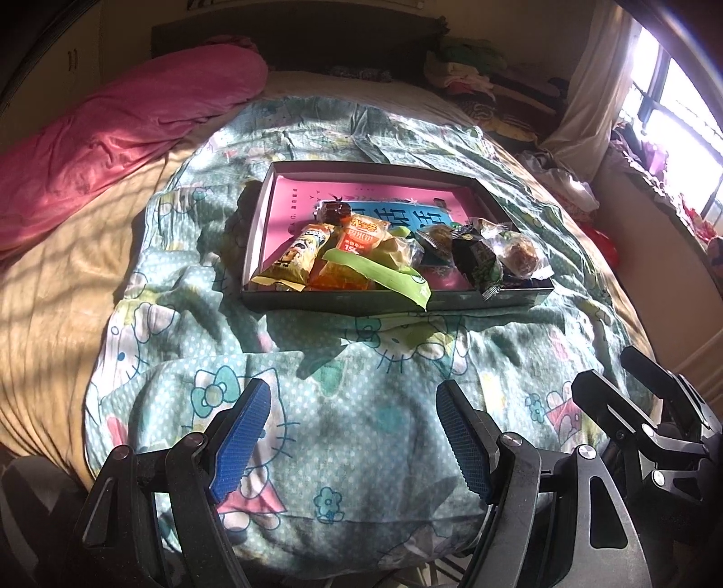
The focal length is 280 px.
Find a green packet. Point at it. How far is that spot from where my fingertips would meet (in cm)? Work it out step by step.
Where the fingertips would meet: pixel (355, 382), depth ≈ 13.1 cm
Green packet: pixel (407, 282), depth ≈ 18.6 cm
Ahead = object depth - fingertip depth = 18.6 - 13.1 = 5.5 cm
Right of the fingertips ≈ 3.5 cm
Down from the fingertips ≈ -5.3 cm
Total distance = sqrt(ahead^2 + right^2 + down^2) = sqrt(5.5^2 + 3.5^2 + (-5.3)^2) = 8.4 cm
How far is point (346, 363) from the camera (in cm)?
20.3
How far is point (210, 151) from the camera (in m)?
0.398
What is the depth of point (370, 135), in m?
0.519
